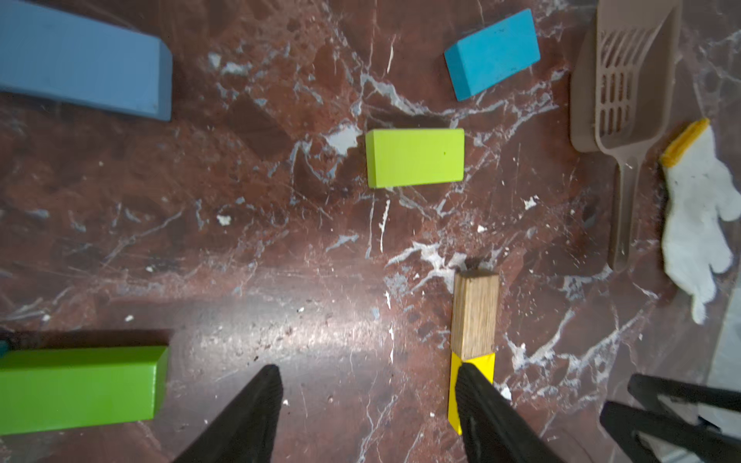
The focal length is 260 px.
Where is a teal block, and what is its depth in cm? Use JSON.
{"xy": [493, 53], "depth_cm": 16.2}
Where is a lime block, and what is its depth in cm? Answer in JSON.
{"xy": [414, 156], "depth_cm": 15.4}
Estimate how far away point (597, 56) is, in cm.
17.9
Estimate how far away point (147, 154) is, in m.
0.123
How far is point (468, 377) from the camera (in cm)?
8.5
